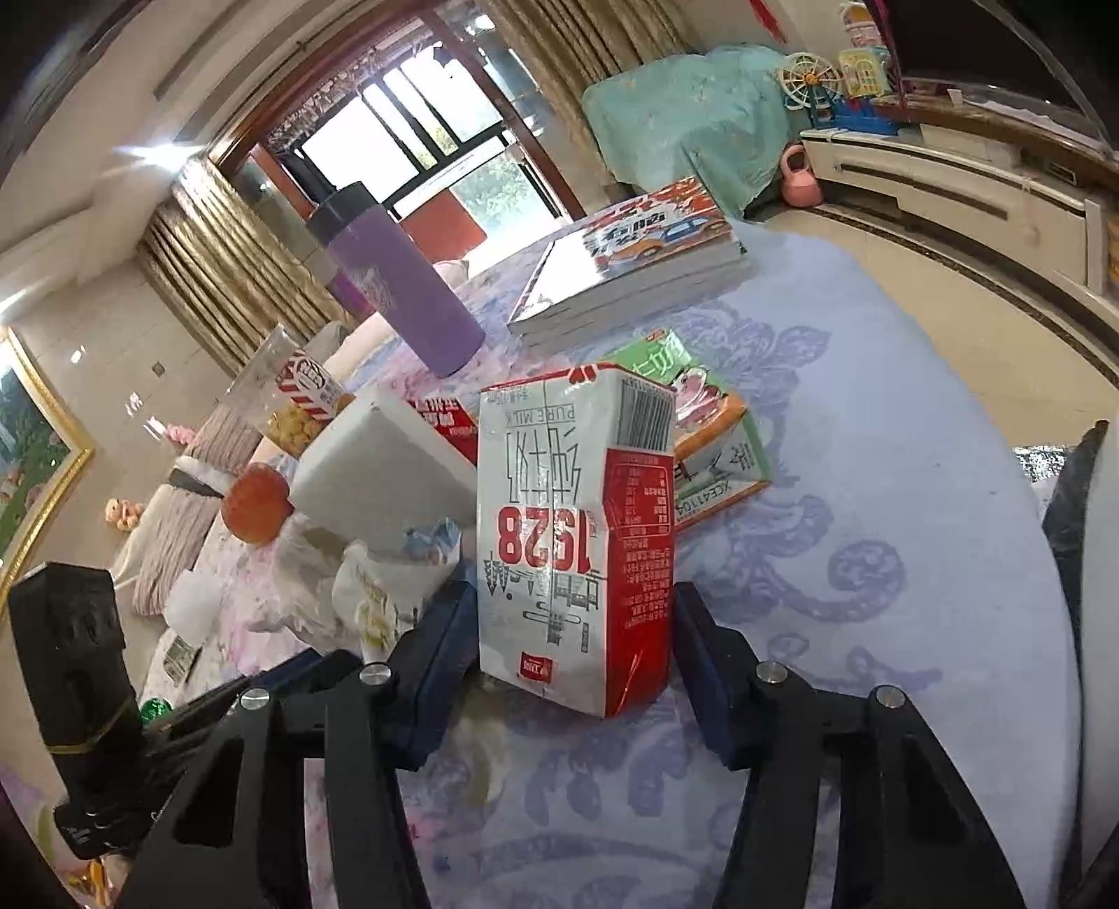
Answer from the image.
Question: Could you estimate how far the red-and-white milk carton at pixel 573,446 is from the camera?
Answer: 96 mm

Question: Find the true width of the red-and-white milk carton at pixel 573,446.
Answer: 50 mm

